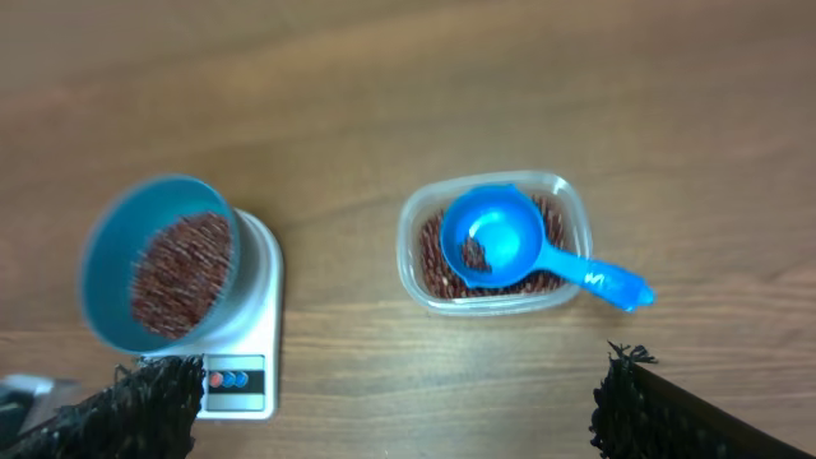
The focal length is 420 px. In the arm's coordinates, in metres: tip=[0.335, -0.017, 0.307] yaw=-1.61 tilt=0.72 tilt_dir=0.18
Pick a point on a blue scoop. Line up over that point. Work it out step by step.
Blue scoop: pixel (494, 216)
Spot straight below the gripper: (467, 350)
Offset right in the picture: about 0.030 m
Offset up in the picture: about 0.123 m
Picture right, in the arm's axes = (cos(yaw), sin(yaw)) = (cos(-1.61), sin(-1.61)) = (-0.039, -0.999)
Picture up, in the arm's axes = (-sin(yaw), cos(yaw)) = (0.999, -0.039)
Move = offset right * picture right + offset up * picture up = 0.030 * (-0.039, -0.999) + 0.123 * (0.999, -0.039) = (0.122, -0.035) m
New position = tip + move = (0.335, -0.017) + (0.122, -0.035) = (0.457, -0.052) m
Length of the move = sqrt(0.122^2 + (-0.035)^2) = 0.127 m
Lined up to begin with (within 0.02 m)? 0.127 >= 0.02, so no
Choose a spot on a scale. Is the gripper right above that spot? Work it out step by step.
Scale: pixel (239, 348)
Spot straight below the gripper: (467, 350)
Offset right in the picture: about -0.232 m
Offset up in the picture: about 0.000 m
Picture right, in the arm's axes = (cos(yaw), sin(yaw)) = (cos(-1.61), sin(-1.61)) = (-0.039, -0.999)
Picture up, in the arm's axes = (-sin(yaw), cos(yaw)) = (0.999, -0.039)
Move = offset right * picture right + offset up * picture up = -0.232 * (-0.039, -0.999) + 0.000 * (0.999, -0.039) = (0.009, 0.232) m
New position = tip + move = (0.335, -0.017) + (0.009, 0.232) = (0.344, 0.215) m
Length of the move = sqrt(0.009^2 + 0.232^2) = 0.232 m
Lined up (within 0.02 m)? 0.232 >= 0.02, so no
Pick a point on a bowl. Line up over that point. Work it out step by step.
Bowl: pixel (174, 196)
Spot straight below the gripper: (467, 350)
Offset right in the picture: about -0.290 m
Offset up in the picture: about 0.150 m
Picture right, in the arm's axes = (cos(yaw), sin(yaw)) = (cos(-1.61), sin(-1.61)) = (-0.039, -0.999)
Picture up, in the arm's axes = (-sin(yaw), cos(yaw)) = (0.999, -0.039)
Move = offset right * picture right + offset up * picture up = -0.290 * (-0.039, -0.999) + 0.150 * (0.999, -0.039) = (0.161, 0.284) m
New position = tip + move = (0.335, -0.017) + (0.161, 0.284) = (0.496, 0.267) m
Length of the move = sqrt(0.161^2 + 0.284^2) = 0.326 m
Lined up to begin with (within 0.02 m)? 0.326 >= 0.02, so no
